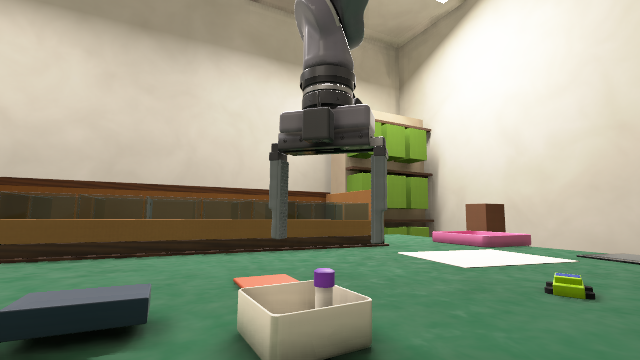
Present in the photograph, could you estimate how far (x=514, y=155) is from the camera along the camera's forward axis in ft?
8.140

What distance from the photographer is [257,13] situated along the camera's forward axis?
3046 mm

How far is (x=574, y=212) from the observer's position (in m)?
2.094

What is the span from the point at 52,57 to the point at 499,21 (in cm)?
359.3

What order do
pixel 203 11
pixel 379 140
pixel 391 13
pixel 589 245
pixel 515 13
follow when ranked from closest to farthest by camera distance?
pixel 379 140 → pixel 589 245 → pixel 515 13 → pixel 203 11 → pixel 391 13

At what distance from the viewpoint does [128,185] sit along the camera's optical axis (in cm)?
147.6

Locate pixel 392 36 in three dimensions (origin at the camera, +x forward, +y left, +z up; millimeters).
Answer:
(3607, -851, 1685)

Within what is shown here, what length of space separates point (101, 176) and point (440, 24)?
3488mm

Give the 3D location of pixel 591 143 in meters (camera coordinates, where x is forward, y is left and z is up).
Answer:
(2.033, -1.796, 0.242)

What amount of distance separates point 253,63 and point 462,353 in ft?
10.062

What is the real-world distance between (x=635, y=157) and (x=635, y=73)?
1.677 feet

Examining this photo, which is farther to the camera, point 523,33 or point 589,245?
point 523,33

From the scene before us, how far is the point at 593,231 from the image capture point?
1.995 m

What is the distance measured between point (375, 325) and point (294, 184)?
267.4 centimetres

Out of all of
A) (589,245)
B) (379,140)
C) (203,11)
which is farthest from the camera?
(203,11)

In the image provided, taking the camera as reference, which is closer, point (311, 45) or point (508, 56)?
point (311, 45)

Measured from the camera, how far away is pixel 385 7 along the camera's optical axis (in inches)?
122.25

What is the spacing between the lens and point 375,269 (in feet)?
2.653

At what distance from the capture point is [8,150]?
2.119 metres

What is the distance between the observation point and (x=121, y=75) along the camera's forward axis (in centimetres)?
246.7

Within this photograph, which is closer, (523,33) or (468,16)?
(523,33)

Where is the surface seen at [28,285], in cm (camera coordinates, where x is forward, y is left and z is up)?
(59.3, 56.2, -20.3)

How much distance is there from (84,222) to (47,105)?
1937mm
